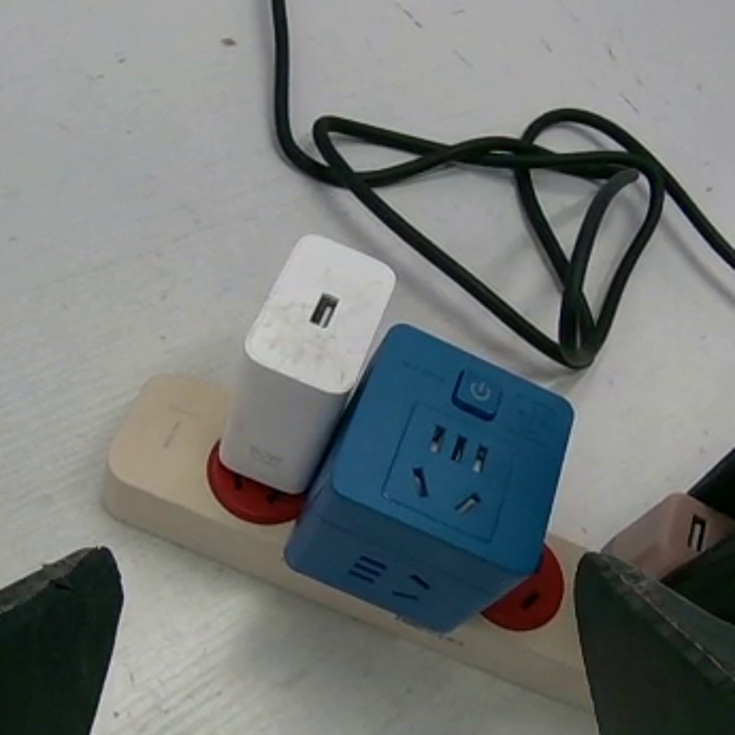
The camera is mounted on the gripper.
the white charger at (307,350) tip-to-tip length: 77mm
